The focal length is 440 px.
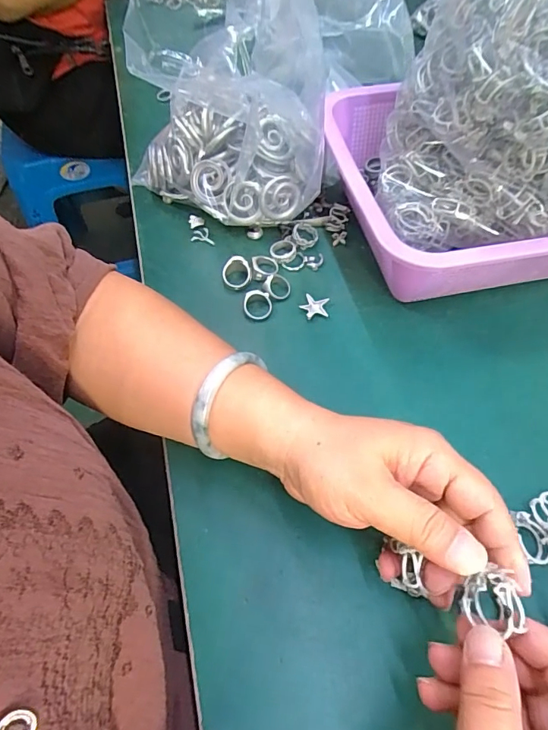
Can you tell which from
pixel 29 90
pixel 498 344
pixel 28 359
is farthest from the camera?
pixel 29 90

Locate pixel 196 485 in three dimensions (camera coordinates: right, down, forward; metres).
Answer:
(-0.051, 0.078, 0.288)

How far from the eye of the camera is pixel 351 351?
349 millimetres

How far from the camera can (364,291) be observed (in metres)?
0.379

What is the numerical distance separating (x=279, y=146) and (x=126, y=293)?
0.612 ft

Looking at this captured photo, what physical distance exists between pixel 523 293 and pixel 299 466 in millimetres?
279

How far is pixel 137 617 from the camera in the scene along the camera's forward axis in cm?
22.5

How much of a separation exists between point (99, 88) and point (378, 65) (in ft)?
1.534

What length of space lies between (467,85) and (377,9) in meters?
0.329

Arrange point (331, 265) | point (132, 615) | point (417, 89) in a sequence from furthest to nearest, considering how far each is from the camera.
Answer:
1. point (331, 265)
2. point (417, 89)
3. point (132, 615)

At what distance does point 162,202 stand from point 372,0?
354mm

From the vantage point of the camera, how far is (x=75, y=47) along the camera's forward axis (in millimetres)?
693

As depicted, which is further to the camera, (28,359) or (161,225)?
(161,225)

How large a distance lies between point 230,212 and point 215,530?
26.5 cm

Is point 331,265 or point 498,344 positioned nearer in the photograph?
point 498,344

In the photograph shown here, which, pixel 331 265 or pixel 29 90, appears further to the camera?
pixel 29 90

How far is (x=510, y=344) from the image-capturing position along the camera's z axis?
0.352 m

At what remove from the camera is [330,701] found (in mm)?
233

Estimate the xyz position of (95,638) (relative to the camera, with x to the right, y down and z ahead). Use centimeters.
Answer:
(-7.7, 11.8, 19.3)

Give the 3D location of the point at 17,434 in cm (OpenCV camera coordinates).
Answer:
(-11.3, 3.1, 19.5)

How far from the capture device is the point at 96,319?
278mm

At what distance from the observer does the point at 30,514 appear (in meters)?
0.181

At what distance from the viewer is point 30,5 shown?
0.583 meters
